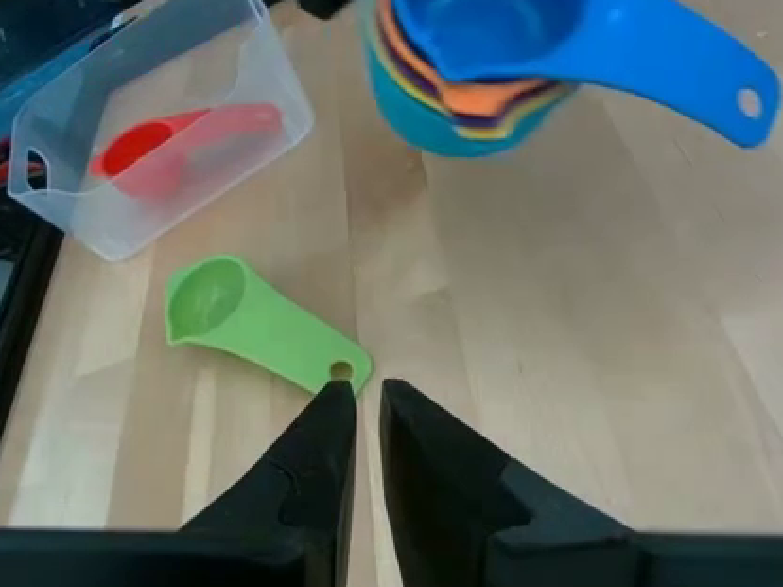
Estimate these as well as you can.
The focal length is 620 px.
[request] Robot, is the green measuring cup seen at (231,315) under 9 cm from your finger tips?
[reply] No
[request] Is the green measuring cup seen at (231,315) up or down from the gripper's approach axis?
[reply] Down
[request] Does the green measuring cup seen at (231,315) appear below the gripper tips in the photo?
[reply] No
